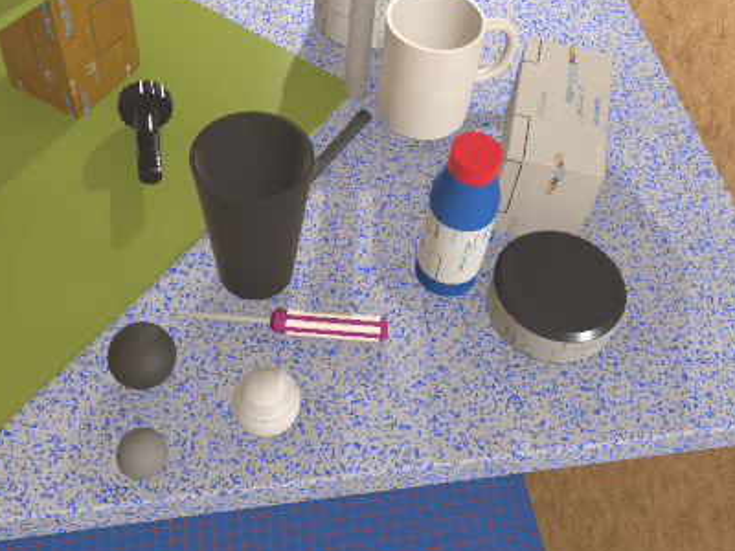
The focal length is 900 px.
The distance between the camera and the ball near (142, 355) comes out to 51.0 centimeters.
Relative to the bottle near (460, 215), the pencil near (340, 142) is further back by 12.6 centimeters.
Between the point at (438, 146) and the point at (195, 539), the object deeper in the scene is the point at (195, 539).
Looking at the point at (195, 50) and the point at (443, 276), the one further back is the point at (195, 50).
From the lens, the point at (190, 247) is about 60.0 centimeters away.
